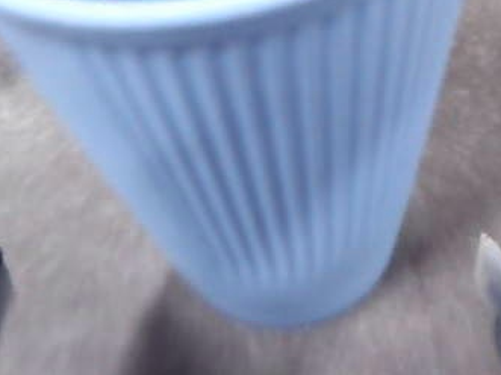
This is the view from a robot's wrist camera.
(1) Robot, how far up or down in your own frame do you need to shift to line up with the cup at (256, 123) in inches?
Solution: According to the wrist camera, the cup at (256, 123) sits relative to the claw's center line at 1.6 inches up.
